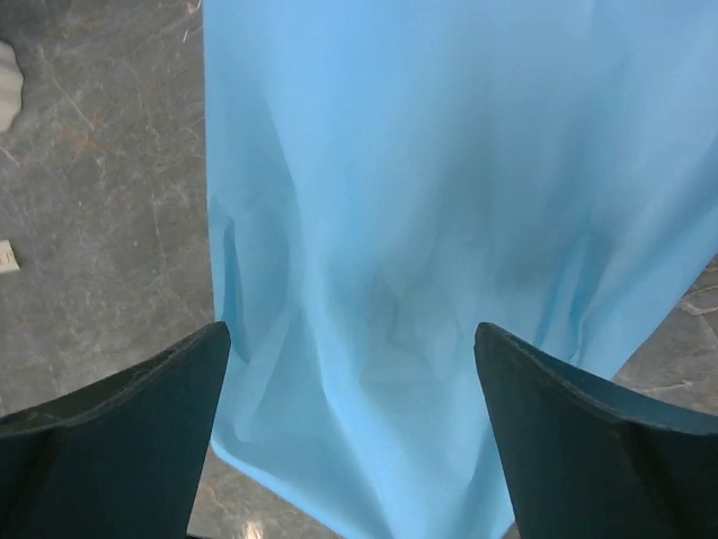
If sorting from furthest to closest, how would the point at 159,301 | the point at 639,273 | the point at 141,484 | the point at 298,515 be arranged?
the point at 159,301, the point at 298,515, the point at 639,273, the point at 141,484

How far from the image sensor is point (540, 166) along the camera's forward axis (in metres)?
0.171

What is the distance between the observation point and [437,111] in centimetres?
17.7

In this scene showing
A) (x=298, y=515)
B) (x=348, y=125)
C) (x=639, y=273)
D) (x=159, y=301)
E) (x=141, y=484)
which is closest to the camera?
(x=141, y=484)

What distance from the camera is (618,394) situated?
0.281 feet

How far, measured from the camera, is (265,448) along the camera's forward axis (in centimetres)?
19.3

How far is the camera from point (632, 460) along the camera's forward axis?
6.5 cm

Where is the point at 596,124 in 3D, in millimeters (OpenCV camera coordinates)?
(89, -54, 164)

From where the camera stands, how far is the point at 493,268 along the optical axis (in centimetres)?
17.8

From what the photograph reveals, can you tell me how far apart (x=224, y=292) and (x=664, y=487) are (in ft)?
0.544

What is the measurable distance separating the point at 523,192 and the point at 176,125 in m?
0.237

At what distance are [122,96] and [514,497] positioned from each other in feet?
1.124

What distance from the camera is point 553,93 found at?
16.7cm

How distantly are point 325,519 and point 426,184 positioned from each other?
155 mm

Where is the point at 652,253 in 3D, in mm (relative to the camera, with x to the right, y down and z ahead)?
(107, -6, 160)

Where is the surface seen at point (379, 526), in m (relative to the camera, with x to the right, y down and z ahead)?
(0.009, 0.117, 0.199)

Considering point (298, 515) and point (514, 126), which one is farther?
point (298, 515)

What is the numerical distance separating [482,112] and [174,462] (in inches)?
6.25

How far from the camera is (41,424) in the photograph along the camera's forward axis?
7.0 cm

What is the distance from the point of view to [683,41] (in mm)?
154

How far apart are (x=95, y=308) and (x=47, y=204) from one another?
0.094 m

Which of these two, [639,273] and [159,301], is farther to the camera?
[159,301]

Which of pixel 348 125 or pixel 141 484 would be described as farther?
pixel 348 125
